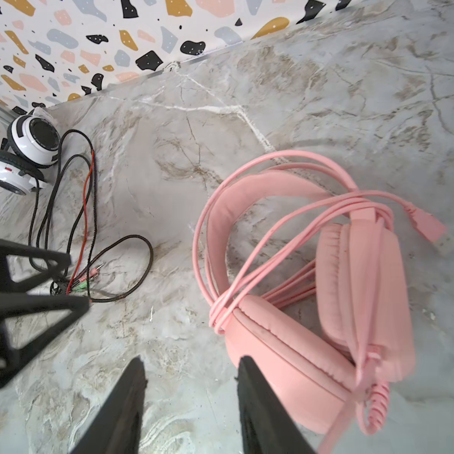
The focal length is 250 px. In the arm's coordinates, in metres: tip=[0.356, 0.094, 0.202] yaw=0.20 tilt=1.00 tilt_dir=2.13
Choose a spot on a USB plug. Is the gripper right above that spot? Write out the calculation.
USB plug: pixel (435, 232)
Going straight down, the gripper lands at: (280, 358)
Offset right in the image ≈ 0.139 m
Offset up in the image ≈ 0.086 m
Image right, in the arm's axes = (cos(yaw), sin(yaw)) = (cos(0.20), sin(0.20)) = (0.980, 0.199)
Image up, in the arm's axes = (-sin(yaw), cos(yaw)) = (-0.199, 0.980)
Move = offset right × image right + offset up × image up = 0.139 × (0.980, 0.199) + 0.086 × (-0.199, 0.980) = (0.119, 0.112) m
New position = tip + move = (0.356, 0.094) + (0.119, 0.112) = (0.475, 0.206) m
Length of the move = √(0.119² + 0.112²) = 0.163 m
Lined up (within 0.02 m)? 0.163 ≥ 0.02, so no
